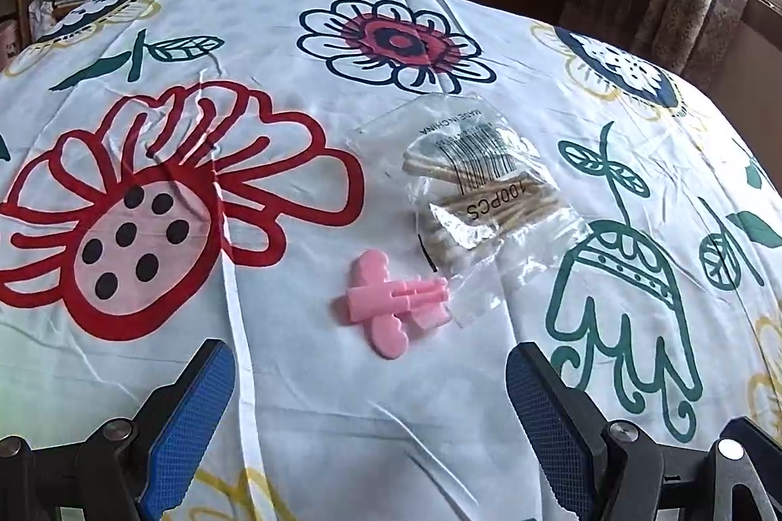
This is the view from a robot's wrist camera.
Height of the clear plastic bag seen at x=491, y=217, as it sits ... 3.2 cm
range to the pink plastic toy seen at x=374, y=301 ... 15.5 cm
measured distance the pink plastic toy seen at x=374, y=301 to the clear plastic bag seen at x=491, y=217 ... 6.7 cm
